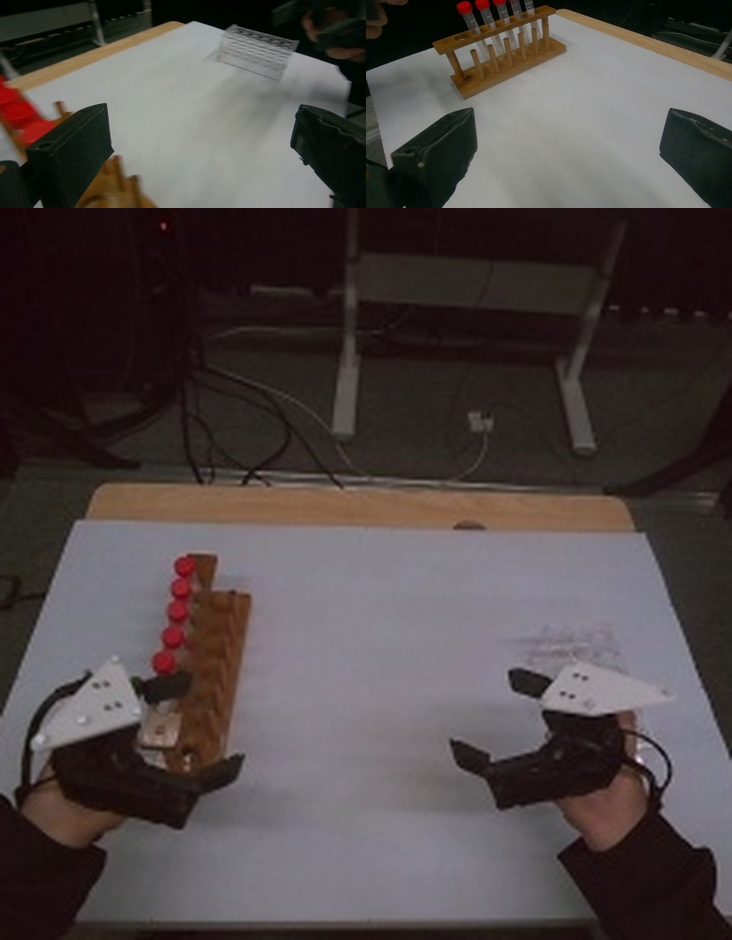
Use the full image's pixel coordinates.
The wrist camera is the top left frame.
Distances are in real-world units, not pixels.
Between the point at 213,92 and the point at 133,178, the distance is 25.9 cm.
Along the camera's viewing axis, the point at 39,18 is 137.9 cm out.
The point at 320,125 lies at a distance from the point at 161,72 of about 37.6 cm.
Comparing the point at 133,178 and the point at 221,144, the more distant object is the point at 221,144.
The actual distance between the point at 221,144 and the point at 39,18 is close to 171.5 cm.
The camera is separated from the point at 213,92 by 38.1 cm.
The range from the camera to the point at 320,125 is 6.9 cm.
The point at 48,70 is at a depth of 43.8 cm.
